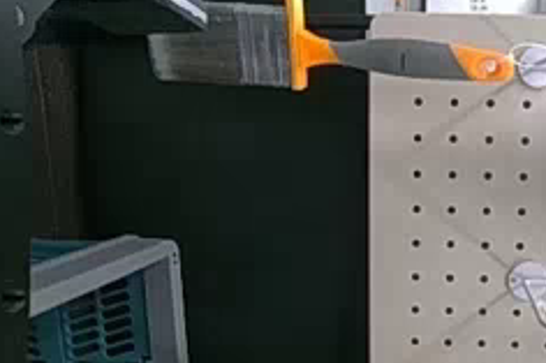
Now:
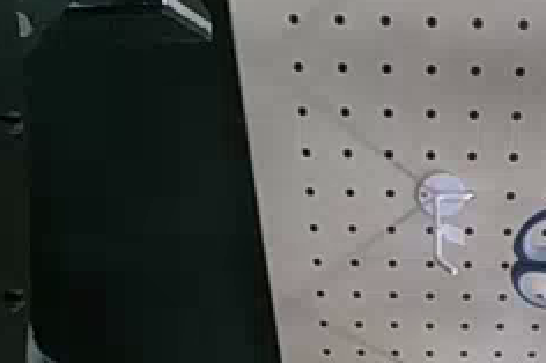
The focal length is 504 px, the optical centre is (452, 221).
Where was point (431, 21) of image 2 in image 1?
[525, 140]
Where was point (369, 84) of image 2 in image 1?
[472, 188]
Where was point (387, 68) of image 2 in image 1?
[488, 175]
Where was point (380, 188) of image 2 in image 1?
[476, 274]
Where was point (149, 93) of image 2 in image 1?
[291, 194]
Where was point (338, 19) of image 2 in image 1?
[452, 138]
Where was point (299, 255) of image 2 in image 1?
[399, 335]
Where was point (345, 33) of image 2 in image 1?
[457, 149]
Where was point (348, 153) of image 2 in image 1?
[450, 244]
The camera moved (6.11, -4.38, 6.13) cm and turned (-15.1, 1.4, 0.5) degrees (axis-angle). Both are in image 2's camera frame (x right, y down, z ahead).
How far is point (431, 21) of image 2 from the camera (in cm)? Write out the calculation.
Match in image 1: (525, 140)
Lens distortion: small
Corrected for the turn = (525, 140) rotated by (15.1, -1.4, -0.5) degrees = (517, -6)
Disparity in x = 517 - 431 = 86 px
Pixels from centre = 517 - 452 = 65 px
Depth = (focal length · move right - pixels from centre · move ahead) / disparity = (504 · 6.11 - 65 · 6.13) / 86 = (3079.44 - 398.45) / 86 = 2680.99 / 86 = 31.2 cm
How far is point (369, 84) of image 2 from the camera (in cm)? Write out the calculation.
Match in image 1: (472, 188)
Lens distortion: small
Corrected for the turn = (472, 188) rotated by (15.1, -1.4, -0.5) degrees = (459, 49)
Disparity in x = 459 - 369 = 90 px
Pixels from centre = 459 - 452 = 7 px
Depth = (focal length · move right - pixels from centre · move ahead) / disparity = (504 · 6.11 - 7 · 6.13) / 90 = (3079.44 - 42.91) / 90 = 3036.53 / 90 = 33.7 cm
